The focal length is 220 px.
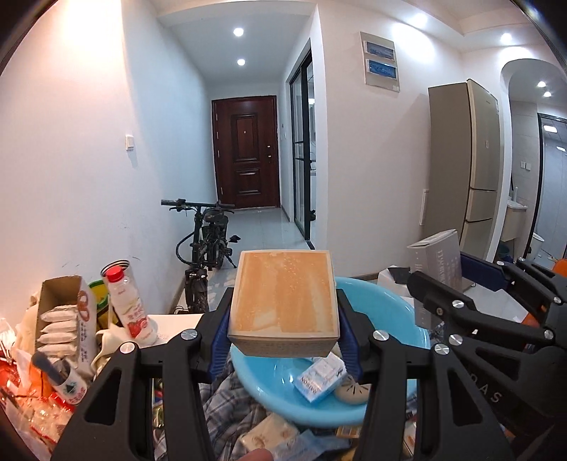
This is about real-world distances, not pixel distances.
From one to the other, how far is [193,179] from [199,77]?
1.56 meters

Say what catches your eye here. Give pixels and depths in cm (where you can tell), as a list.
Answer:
- blue basin [397,316]: 32.4 cm
- tan box [282,300]: 9.6 cm
- plaid cloth [227,401]: 24.8 cm
- bicycle [207,248]
- milk bottle [126,303]: 32.7 cm
- grey box [438,259]: 11.3 cm

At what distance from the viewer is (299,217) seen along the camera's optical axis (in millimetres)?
2948

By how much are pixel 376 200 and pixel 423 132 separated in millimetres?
746

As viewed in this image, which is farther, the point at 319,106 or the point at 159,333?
the point at 319,106

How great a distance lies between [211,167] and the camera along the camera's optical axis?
3.36 metres

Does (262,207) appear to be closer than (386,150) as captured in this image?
No

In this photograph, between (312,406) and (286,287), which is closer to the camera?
(286,287)

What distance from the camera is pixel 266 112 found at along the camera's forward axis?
3.40 meters

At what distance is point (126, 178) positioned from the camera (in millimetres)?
960

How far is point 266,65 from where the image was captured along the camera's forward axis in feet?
7.92

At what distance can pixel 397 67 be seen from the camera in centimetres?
112.1

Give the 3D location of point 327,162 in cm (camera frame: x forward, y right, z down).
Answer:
(139.4, 30.4, -50.2)

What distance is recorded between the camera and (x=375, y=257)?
1.73m

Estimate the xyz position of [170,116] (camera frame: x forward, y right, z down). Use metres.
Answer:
(1.521, -0.985, -1.060)

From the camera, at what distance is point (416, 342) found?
0.825ft

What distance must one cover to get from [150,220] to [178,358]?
1.48m

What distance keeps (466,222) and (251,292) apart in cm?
170.0
